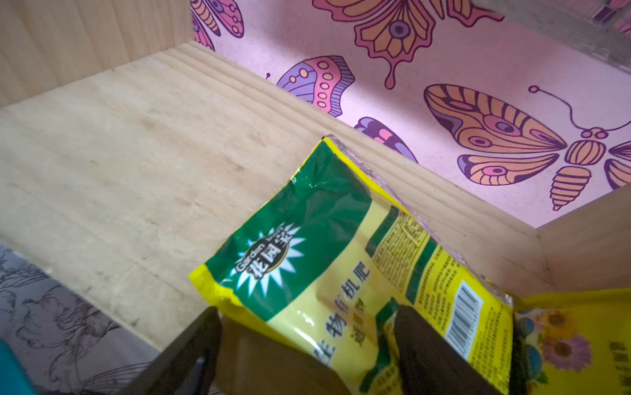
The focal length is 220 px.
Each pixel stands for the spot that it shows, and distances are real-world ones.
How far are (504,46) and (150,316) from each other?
39.3 centimetres

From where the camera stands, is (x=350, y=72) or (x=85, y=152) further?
(x=350, y=72)

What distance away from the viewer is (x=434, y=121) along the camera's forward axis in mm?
329

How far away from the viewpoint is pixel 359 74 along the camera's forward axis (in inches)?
12.65

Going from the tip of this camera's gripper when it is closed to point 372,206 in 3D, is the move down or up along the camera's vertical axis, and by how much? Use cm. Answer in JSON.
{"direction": "up", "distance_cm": 4.4}

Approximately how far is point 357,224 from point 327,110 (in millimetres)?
295

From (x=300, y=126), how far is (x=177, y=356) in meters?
0.16

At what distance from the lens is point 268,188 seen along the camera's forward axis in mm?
148

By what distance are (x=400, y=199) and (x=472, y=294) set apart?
0.234 ft

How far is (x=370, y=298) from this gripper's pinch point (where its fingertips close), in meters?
0.03

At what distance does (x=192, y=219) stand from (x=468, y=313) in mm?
160

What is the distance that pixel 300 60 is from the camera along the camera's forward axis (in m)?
0.34

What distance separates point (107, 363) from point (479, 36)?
533 mm

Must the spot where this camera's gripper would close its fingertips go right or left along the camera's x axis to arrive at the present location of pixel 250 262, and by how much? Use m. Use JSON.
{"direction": "left", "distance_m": 0.027}

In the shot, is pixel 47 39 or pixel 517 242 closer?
pixel 47 39

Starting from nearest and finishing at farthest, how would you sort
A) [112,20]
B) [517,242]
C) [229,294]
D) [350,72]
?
[229,294] → [112,20] → [517,242] → [350,72]

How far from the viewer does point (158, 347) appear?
9.0 centimetres

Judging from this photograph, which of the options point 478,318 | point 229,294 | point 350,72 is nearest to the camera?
point 229,294

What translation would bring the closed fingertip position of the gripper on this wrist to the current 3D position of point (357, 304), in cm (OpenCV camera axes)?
(2.0, -0.6, 0.0)

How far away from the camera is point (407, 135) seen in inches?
13.92

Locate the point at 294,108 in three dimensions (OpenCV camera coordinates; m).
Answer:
(-0.014, -0.073, 0.204)

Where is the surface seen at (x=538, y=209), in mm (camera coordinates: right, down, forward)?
(373, 25, 360)

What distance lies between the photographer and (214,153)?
0.15 m

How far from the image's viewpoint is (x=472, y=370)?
0.206 feet

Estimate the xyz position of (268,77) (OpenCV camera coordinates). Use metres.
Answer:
(-0.069, -0.184, 0.376)

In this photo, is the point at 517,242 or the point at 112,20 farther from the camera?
the point at 517,242

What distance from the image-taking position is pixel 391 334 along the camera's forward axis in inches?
3.69
